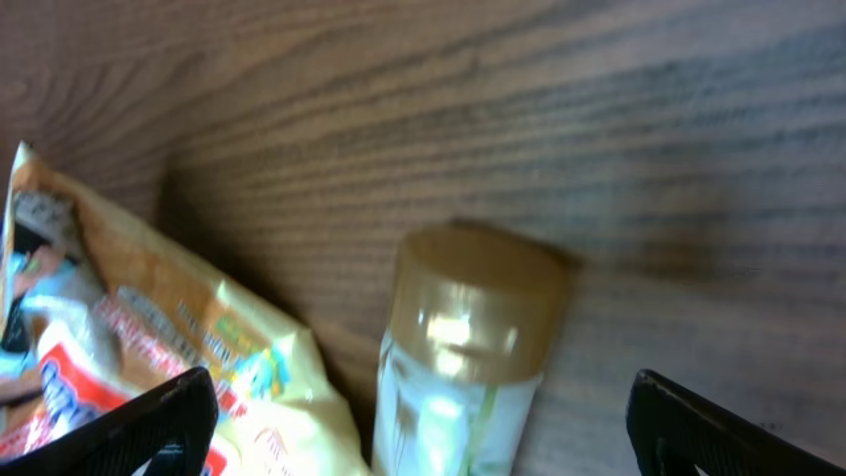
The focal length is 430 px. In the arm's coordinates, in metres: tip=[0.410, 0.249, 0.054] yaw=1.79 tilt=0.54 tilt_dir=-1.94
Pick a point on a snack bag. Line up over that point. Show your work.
Snack bag: pixel (124, 312)
Going straight down, the gripper lands at: (450, 362)
Offset right in the image ≈ -0.114 m
Offset up in the image ≈ 0.001 m
Image right, in the arm's axes = (cos(yaw), sin(yaw)) = (cos(1.79), sin(1.79)) = (-0.217, 0.976)
Image up, in the arm's axes = (-sin(yaw), cos(yaw)) = (-0.976, -0.217)
Move = offset right × image right + offset up × image up = -0.114 × (-0.217, 0.976) + 0.001 × (-0.976, -0.217) = (0.024, -0.111) m
New position = tip + move = (0.410, 0.249) + (0.024, -0.111) = (0.434, 0.138) m
Length of the move = √(0.024² + (-0.111)²) = 0.114 m
Already lined up (within 0.02 m)? 0.114 ≥ 0.02, so no
